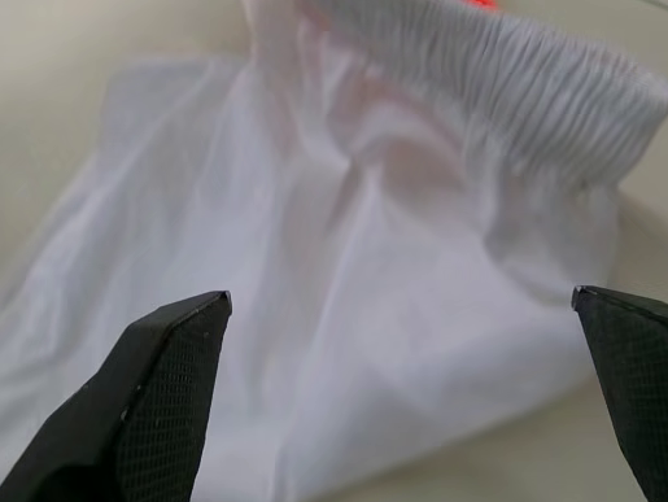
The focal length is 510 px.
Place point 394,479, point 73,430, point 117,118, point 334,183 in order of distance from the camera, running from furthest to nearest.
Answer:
point 117,118, point 334,183, point 394,479, point 73,430

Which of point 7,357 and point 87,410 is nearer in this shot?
point 87,410

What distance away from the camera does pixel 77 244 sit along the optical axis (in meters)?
0.251

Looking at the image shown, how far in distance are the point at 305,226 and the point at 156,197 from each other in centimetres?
8.9

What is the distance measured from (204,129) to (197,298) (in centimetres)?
18.1

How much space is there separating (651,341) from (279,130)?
0.614 ft

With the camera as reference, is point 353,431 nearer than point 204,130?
Yes

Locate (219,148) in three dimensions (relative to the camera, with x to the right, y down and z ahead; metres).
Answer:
(-0.054, -0.049, 0.247)

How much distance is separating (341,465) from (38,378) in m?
0.147

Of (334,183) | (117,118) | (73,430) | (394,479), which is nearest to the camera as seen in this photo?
(73,430)

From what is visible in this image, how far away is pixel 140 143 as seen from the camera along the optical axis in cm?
26.8

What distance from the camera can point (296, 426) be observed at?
16.2 centimetres

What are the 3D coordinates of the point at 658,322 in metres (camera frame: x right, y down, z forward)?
(0.048, 0.011, 0.073)

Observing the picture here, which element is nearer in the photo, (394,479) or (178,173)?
(394,479)

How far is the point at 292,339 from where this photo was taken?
0.594 ft

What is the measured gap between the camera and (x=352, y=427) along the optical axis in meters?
0.154

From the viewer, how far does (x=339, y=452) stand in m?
0.153

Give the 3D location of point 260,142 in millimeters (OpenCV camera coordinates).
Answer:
(-33, -49, 233)

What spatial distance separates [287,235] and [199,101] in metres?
0.107

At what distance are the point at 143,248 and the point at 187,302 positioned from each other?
0.514 feet

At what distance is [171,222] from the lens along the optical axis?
0.239 metres

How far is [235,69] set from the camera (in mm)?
267

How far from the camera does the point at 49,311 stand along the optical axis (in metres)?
0.236
